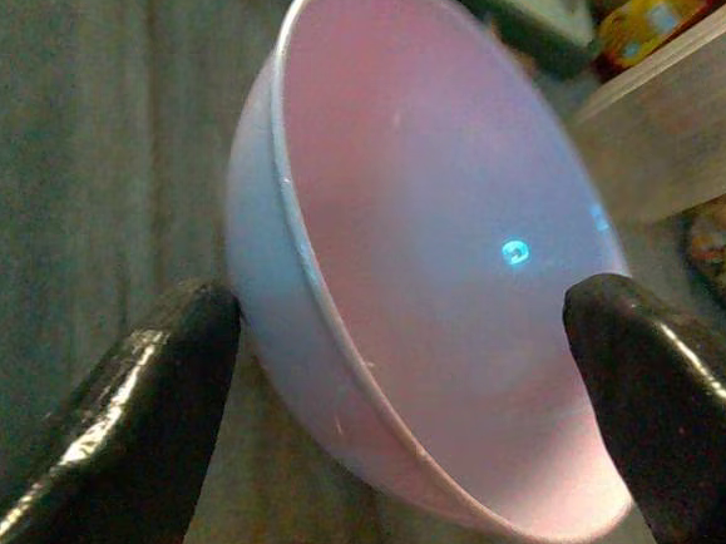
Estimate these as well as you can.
(1) Between the spot at pixel [220, 311] and the spot at pixel [292, 38], what's closest to the camera?
Solution: the spot at pixel [220, 311]
(2) Would you say the spot at pixel [386, 408] lies more than 200 millimeters from where the camera is?
Solution: nope
(3) Now find how far the spot at pixel [411, 122] is from the spot at pixel [220, 311]. Answer in mm.
Solution: about 109 millimeters
(4) If you measured straight from the spot at pixel [44, 69] to the spot at pixel [366, 194] with a ruler, what would you get in mm?
Solution: about 91 millimeters
(5) what is distance between the spot at pixel [386, 408] and the spot at pixel [488, 525]
Answer in mm.
Solution: about 30 millimeters
(6) Along the viewing direction, how far away is the spot at pixel [411, 122] in mm?
Solution: about 169 millimeters
(7) i need the depth for the spot at pixel [366, 194]
Answer in mm.
Solution: about 164 millimeters
